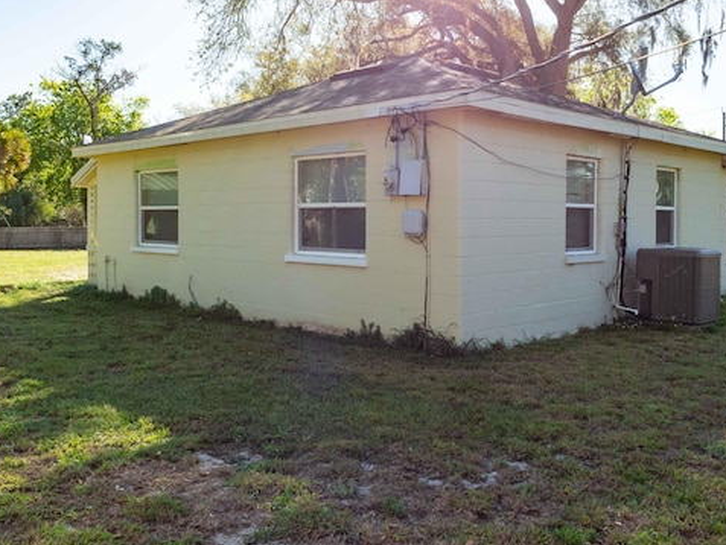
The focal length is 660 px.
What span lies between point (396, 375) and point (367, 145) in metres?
2.76

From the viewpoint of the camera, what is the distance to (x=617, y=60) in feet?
57.6

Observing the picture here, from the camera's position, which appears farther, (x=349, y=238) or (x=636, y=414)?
(x=349, y=238)

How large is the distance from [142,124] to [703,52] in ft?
122

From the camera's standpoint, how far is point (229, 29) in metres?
15.4

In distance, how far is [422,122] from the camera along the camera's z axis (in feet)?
22.0

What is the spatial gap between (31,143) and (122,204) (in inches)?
1237

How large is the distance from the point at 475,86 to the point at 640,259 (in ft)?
11.5

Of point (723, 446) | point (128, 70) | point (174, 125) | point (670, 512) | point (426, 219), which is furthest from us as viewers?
point (128, 70)

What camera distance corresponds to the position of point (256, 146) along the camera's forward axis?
28.3 feet

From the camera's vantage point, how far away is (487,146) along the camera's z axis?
22.5 feet

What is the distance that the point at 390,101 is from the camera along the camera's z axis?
6763 millimetres

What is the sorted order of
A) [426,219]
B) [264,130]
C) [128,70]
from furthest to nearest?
[128,70] → [264,130] → [426,219]

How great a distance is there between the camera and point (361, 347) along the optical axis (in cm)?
706

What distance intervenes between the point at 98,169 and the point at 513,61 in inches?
450

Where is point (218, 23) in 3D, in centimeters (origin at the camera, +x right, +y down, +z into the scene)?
(-339, -584, 1528)

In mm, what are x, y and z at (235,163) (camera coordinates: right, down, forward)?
(-1750, -1488, 8931)

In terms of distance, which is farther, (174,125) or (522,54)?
(522,54)

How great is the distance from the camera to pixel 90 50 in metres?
34.3

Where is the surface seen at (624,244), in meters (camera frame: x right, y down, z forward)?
(3.42, -0.37, 8.69)

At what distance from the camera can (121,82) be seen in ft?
116

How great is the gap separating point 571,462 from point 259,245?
5.70 metres

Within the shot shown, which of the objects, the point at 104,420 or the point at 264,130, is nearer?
the point at 104,420
